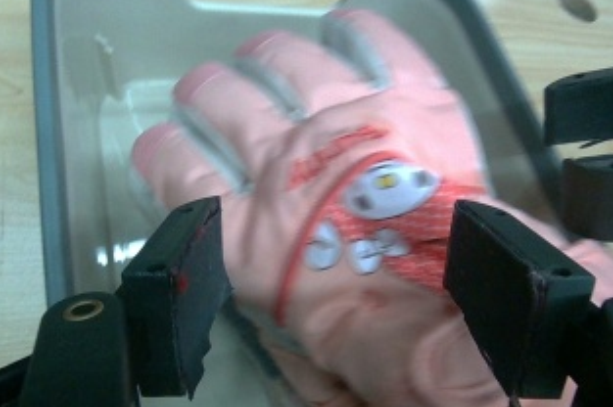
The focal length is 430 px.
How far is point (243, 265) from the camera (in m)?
0.105
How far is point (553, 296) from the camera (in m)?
0.065
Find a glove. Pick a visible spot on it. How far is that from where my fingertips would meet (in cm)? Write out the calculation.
Where the fingertips would meet: pixel (333, 245), depth ≈ 11.4 cm
Glove: pixel (320, 134), depth ≈ 10.7 cm
Ahead = object depth − fingertip depth = 10.7 − 11.4 = -0.7 cm
Right of the fingertips ≈ -0.4 cm
Down from the fingertips ≈ -2.8 cm
Total distance = √(ahead² + right² + down²) = √((-0.7)² + (-0.4)² + (-2.8)²) = 2.9 cm
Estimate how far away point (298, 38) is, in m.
0.148
